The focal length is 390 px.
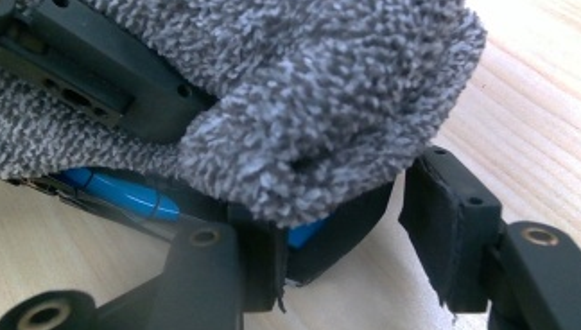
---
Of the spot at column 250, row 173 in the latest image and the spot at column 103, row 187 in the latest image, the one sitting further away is the spot at column 103, row 187 in the latest image.
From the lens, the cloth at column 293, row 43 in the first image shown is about 6.0 cm away.
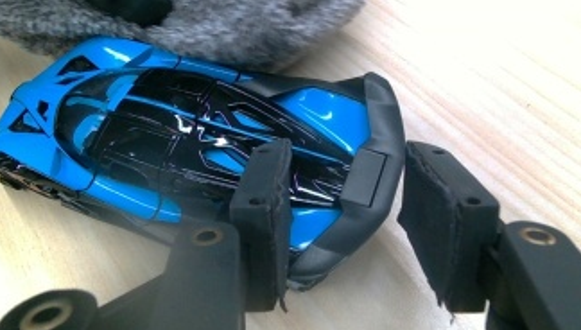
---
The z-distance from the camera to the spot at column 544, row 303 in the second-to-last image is 6.0 cm.
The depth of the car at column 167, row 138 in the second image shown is 10.2 cm.
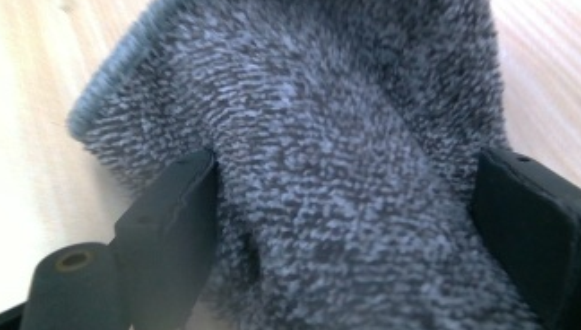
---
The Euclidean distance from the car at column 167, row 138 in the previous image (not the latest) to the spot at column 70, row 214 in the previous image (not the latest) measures 7.1 cm.
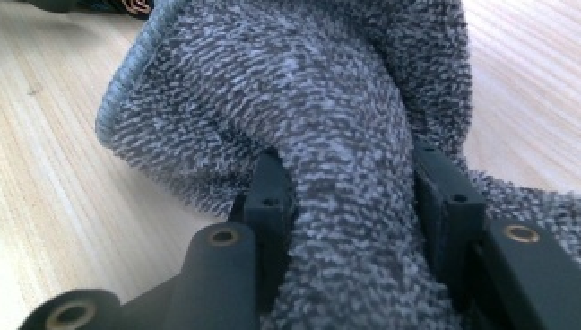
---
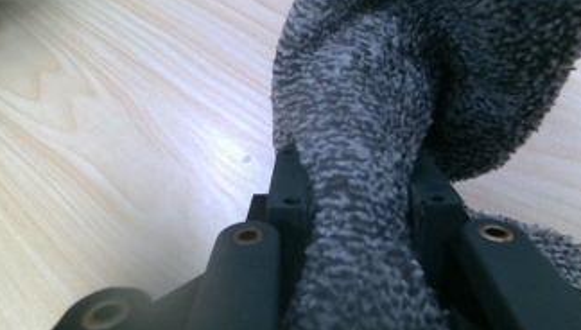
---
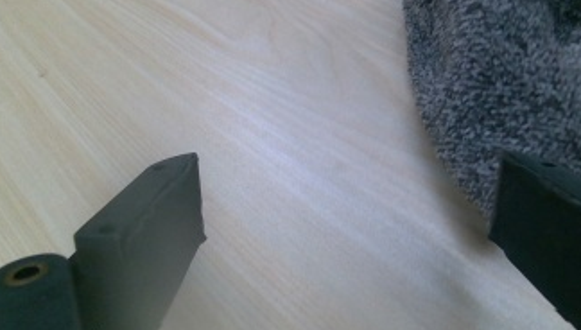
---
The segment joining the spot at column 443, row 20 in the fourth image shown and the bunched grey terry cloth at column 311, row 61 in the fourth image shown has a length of 3.2 cm.
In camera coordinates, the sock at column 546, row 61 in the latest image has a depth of 11.1 cm.
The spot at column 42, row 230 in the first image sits 14.5 cm from the camera.
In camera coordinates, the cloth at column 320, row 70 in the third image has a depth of 9.2 cm.
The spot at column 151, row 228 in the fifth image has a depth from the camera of 17.8 cm.
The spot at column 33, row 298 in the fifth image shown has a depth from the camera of 17.1 cm.
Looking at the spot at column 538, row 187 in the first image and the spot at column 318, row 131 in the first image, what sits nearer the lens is the spot at column 318, row 131 in the first image.
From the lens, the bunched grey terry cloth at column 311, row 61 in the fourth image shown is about 8.4 cm away.
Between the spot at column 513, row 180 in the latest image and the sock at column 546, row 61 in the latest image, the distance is 5.2 cm.
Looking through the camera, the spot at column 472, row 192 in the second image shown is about 7.2 cm away.
